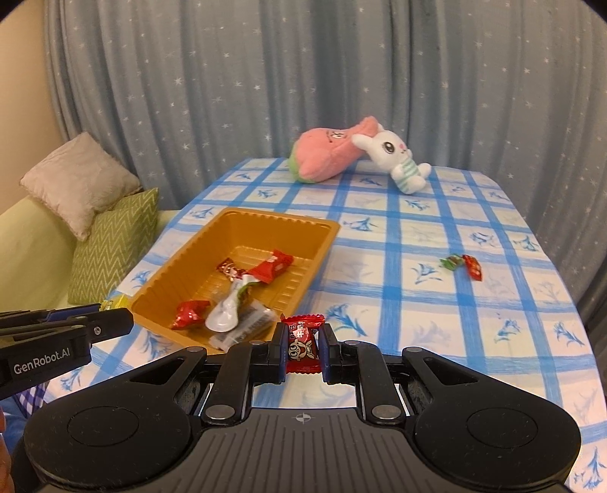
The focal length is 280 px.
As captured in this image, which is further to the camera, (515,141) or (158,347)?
(515,141)

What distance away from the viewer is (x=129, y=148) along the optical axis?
1.007 m

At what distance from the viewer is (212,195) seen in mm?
690

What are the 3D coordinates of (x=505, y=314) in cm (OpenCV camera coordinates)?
(29.6, 7.6, 33.2)

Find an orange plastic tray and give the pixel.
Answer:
(323, 231)

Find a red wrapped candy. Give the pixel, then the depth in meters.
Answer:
(302, 345), 0.127 meters

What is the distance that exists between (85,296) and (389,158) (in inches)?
43.04

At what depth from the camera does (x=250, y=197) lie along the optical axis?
66.2 centimetres

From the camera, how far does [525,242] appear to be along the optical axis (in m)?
0.445

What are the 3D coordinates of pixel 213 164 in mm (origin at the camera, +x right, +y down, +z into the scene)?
(-344, -379, 1010)

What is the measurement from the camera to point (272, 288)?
419 millimetres

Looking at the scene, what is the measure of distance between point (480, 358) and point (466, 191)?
497 millimetres

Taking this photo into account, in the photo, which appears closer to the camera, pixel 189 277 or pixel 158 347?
pixel 158 347

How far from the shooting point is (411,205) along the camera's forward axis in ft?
1.907

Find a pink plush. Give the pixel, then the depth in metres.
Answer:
(330, 156), 0.622 metres

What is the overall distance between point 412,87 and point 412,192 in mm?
371

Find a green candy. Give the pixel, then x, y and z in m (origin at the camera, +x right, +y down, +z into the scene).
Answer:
(450, 262), at (0.237, 0.001, 0.413)

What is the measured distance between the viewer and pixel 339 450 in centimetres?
4.6

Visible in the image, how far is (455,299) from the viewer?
0.369 meters

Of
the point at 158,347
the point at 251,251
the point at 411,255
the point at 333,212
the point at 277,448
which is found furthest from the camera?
the point at 333,212

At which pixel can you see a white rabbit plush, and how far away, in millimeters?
(398, 159), 575 millimeters

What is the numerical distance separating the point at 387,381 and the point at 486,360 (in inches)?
12.21
